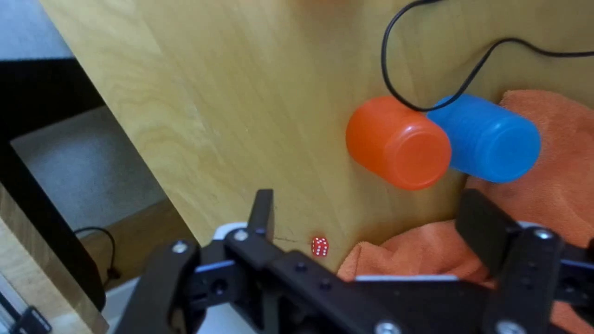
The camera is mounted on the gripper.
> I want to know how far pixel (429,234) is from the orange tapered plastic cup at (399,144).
16.1 cm
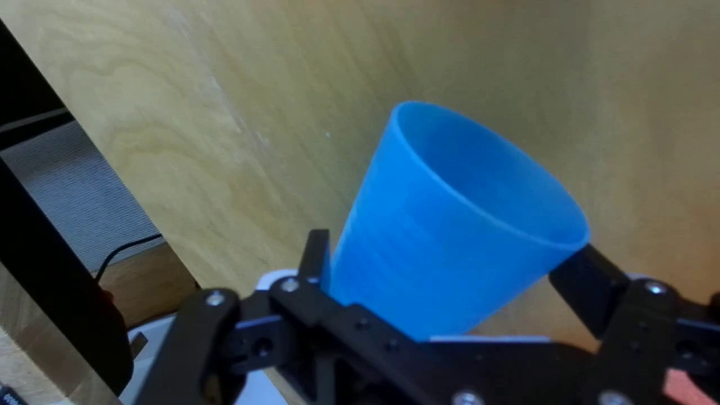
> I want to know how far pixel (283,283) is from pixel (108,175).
119.7 cm
